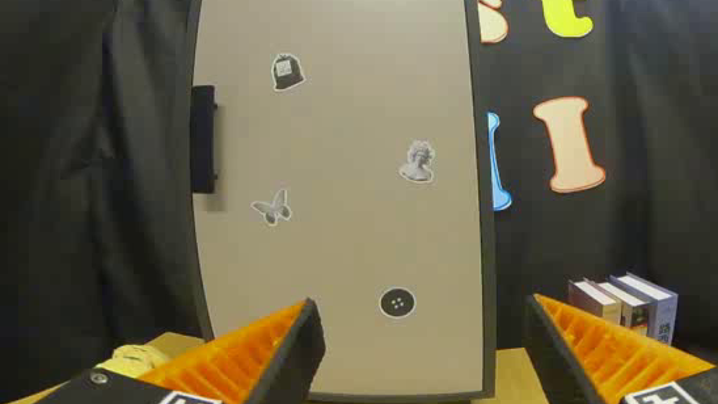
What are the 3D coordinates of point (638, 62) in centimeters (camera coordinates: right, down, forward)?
(80.4, -43.6, 98.5)

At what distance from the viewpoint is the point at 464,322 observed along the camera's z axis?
1.593ft

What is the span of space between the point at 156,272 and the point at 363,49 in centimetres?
114.7

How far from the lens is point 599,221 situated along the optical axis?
1.160m

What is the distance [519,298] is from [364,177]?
1019 millimetres

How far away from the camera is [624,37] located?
103.7 cm

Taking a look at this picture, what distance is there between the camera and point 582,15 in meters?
1.145

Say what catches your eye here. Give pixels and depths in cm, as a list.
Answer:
- dark handle [203,139]: 49.2 cm
- tall grey cabinet [343,146]: 48.5 cm

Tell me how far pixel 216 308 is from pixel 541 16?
1328 millimetres

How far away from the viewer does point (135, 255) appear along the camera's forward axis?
1.271 metres

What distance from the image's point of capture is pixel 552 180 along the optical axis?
4.005 feet

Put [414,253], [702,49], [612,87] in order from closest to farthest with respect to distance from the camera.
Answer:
[414,253] → [702,49] → [612,87]

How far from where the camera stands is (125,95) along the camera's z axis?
1324 mm

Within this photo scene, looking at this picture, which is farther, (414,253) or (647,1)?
(647,1)

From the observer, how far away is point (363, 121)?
1.570ft

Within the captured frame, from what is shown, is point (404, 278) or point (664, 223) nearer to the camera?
point (404, 278)

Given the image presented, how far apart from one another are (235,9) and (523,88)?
1017 millimetres

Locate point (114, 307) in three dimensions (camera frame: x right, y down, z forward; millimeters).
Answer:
(-831, 447, 1250)
